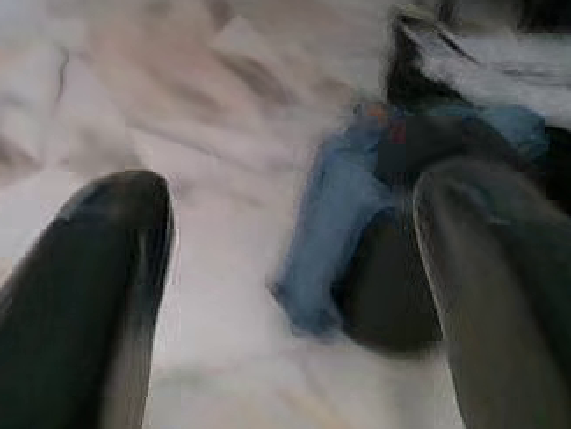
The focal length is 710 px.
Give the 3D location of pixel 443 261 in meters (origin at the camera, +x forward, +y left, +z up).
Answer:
(0.092, -0.020, -0.006)

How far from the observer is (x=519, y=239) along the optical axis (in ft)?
0.257

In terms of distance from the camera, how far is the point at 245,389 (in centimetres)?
96.8

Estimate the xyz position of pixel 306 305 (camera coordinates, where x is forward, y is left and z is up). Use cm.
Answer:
(97.6, -2.7, -12.1)

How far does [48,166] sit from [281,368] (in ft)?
1.822

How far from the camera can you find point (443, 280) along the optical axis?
9.3cm

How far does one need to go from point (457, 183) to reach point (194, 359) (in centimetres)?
92.5

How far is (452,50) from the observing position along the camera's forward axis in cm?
129.0

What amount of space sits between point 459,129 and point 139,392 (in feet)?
3.026

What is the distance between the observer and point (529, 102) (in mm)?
1217

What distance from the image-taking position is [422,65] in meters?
1.239

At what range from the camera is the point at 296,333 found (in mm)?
1011

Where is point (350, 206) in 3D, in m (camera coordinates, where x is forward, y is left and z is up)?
(0.898, -0.080, 0.011)

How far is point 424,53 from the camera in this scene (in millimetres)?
1259

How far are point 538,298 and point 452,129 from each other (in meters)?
0.918

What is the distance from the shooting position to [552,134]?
1237 millimetres
